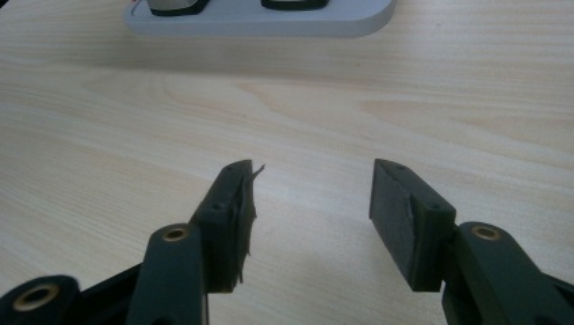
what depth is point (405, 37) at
17.9 cm.
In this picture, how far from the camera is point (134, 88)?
23.3 cm.
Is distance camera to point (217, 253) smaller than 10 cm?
Yes.
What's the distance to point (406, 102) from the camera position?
15.9 cm.
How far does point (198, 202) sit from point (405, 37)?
15.9 cm.
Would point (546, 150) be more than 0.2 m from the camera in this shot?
No.
